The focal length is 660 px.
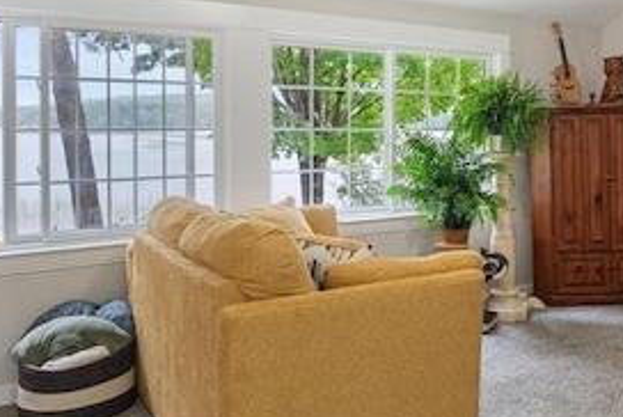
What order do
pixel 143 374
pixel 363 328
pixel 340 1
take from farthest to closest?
pixel 340 1 → pixel 143 374 → pixel 363 328

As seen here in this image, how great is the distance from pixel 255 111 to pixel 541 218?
7.12ft

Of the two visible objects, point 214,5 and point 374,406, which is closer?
point 374,406

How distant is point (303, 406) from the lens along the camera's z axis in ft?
7.66

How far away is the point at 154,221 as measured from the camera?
3.31 meters

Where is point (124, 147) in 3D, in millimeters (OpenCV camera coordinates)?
(-961, -350, 3874)

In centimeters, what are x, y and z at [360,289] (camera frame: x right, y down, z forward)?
(19, 28, 239)

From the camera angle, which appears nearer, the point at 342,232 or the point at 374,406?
the point at 374,406

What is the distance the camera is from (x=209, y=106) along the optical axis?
13.2ft

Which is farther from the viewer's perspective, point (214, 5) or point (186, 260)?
point (214, 5)

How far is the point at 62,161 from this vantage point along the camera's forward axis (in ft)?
12.3

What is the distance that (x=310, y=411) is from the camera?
2347mm

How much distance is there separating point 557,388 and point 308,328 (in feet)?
5.19

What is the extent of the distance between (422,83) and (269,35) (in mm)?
1230

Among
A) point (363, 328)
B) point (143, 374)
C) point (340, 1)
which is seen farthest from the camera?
point (340, 1)

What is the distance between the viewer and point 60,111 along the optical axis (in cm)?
371

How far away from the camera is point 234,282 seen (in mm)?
2313

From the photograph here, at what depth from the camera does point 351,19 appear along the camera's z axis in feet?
13.7

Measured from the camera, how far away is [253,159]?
4070 millimetres

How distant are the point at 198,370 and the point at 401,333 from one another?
0.70 m

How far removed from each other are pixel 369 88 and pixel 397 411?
2550mm

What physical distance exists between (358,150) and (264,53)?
3.08 ft

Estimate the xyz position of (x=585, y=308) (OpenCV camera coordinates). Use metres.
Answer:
(1.93, 0.71, 4.47)
